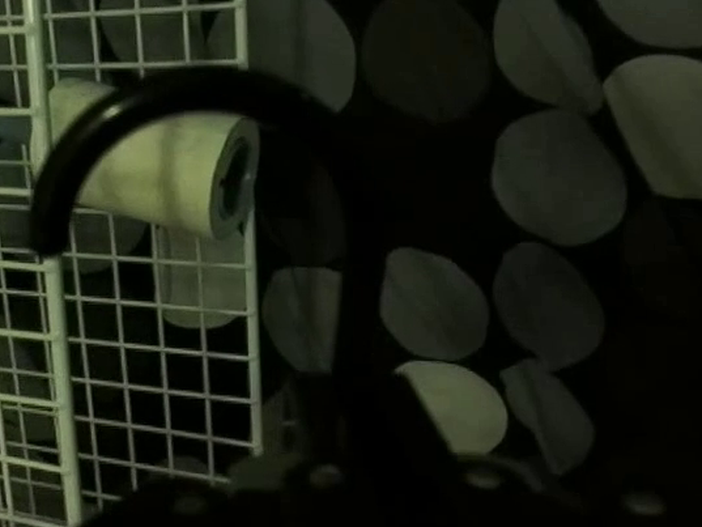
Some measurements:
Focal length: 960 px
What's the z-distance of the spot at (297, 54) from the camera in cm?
62.9
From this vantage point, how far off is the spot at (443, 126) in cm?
62.2
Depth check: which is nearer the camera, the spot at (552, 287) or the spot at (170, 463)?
spot at (552, 287)
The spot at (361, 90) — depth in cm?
62.7
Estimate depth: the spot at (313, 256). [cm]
67.7
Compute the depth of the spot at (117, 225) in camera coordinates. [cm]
68.9
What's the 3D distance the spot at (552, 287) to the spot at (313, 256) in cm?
15.8
